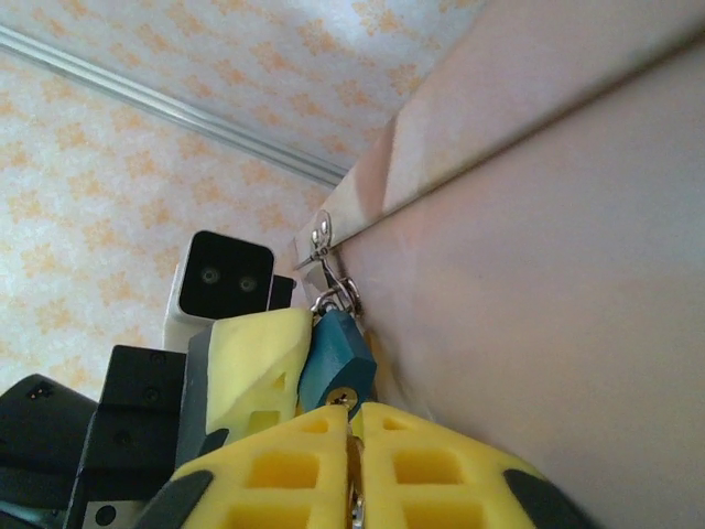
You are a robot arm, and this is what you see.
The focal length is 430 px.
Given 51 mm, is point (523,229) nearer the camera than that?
No.
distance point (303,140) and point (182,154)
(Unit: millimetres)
222
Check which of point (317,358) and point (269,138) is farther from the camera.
point (269,138)
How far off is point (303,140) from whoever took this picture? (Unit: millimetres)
762
